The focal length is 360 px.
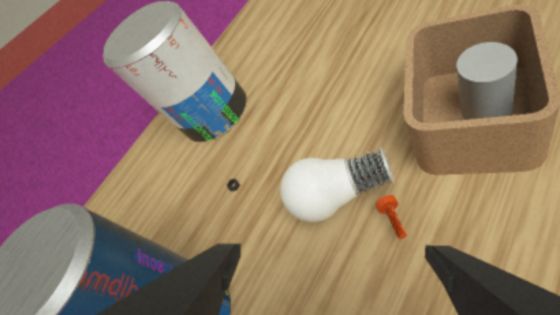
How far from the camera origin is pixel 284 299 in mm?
239

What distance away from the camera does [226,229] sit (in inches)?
11.49

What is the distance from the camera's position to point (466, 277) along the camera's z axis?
3.75 inches

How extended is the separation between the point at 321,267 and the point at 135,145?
0.264 meters

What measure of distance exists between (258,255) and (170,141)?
179mm

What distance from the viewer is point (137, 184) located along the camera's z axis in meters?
0.371

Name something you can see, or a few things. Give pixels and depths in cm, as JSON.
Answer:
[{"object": "can", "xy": [66, 278], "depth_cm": 15.9}, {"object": "bolt", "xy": [391, 213], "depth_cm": 22.7}, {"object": "bulb", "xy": [331, 183], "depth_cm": 22.8}, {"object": "nut", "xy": [231, 183], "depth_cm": 31.3}, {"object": "cylinder", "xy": [486, 81], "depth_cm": 20.2}, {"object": "bin", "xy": [441, 101], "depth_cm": 26.2}]

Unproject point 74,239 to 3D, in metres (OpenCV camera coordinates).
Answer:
(-0.090, 0.036, 0.169)

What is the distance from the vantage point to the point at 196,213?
316mm

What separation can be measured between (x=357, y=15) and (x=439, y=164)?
8.12 inches

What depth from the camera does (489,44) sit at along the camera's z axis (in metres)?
0.215

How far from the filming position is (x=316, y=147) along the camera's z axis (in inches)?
11.64

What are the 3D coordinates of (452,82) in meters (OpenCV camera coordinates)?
(0.132, -0.057, 0.266)

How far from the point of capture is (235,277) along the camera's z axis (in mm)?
265
